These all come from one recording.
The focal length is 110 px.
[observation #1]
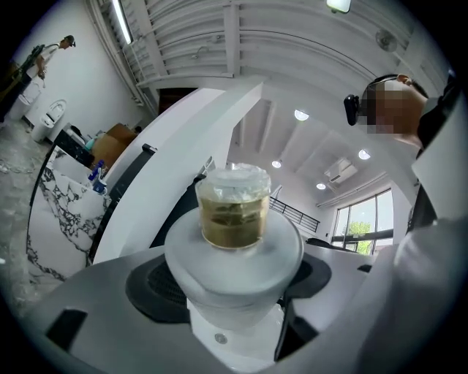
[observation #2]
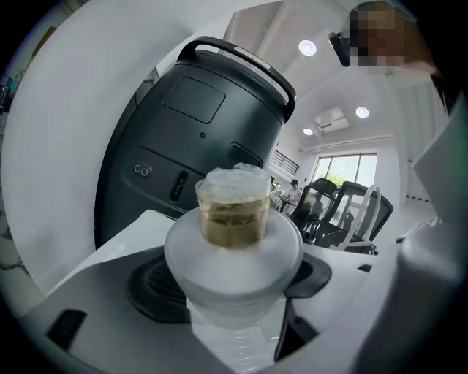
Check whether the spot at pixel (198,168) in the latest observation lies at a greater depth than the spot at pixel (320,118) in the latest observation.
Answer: No.
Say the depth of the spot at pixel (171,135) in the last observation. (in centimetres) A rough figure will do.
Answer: 25 centimeters from the camera.
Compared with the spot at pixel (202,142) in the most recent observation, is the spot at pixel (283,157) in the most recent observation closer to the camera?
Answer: No.
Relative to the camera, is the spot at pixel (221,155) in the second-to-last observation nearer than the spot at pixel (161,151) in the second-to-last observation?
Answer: No.
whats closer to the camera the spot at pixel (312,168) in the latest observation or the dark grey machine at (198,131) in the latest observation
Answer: That's the dark grey machine at (198,131) in the latest observation.
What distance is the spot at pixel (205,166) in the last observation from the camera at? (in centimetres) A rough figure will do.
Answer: It's about 29 centimeters away.
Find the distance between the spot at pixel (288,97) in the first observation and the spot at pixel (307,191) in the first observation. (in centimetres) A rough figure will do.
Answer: The distance is about 651 centimeters.
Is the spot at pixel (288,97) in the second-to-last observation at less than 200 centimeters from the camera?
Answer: Yes.
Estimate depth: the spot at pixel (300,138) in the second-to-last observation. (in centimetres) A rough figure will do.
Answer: The depth is 470 centimeters.
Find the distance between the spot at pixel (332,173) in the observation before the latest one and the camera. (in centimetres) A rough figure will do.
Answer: It's roughly 393 centimeters from the lens.
